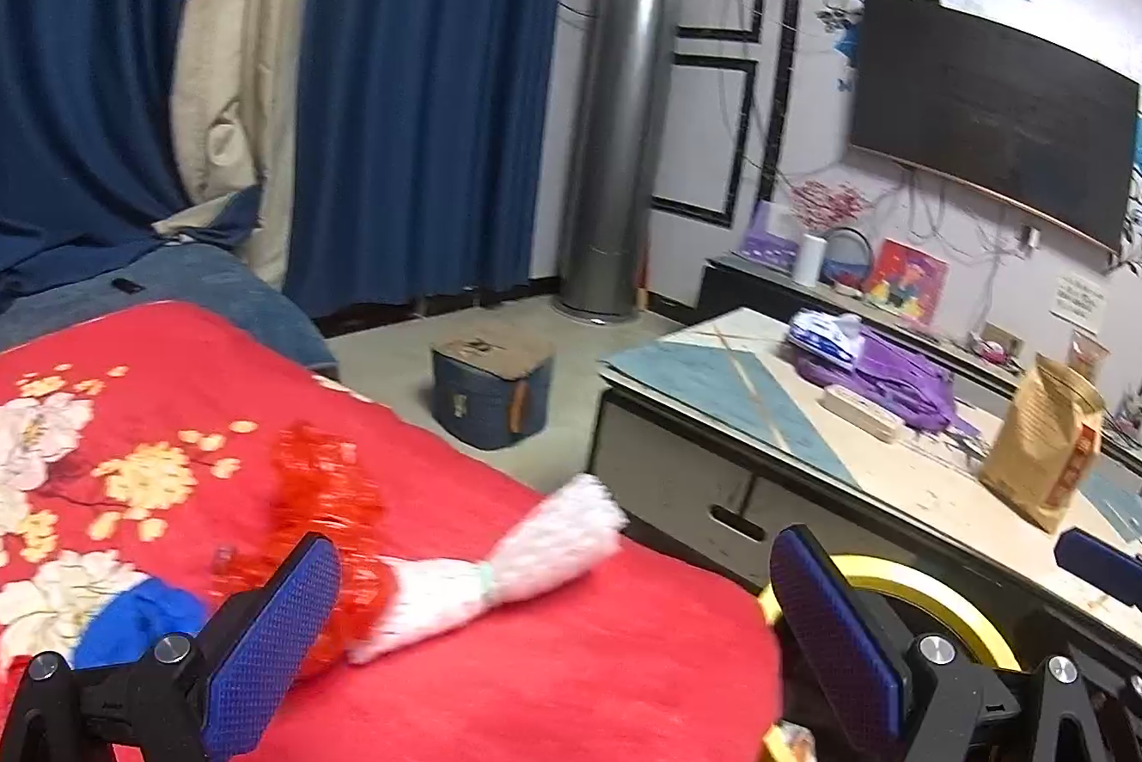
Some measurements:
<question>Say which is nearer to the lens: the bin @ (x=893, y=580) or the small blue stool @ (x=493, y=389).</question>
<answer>the bin</answer>
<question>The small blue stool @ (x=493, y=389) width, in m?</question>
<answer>around 0.322 meters</answer>
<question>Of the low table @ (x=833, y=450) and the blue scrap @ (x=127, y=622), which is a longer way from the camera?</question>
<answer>the low table</answer>
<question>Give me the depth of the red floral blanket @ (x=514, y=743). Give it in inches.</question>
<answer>around 6.9 inches</answer>
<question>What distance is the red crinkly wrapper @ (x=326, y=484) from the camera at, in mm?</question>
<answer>around 230 millimeters</answer>
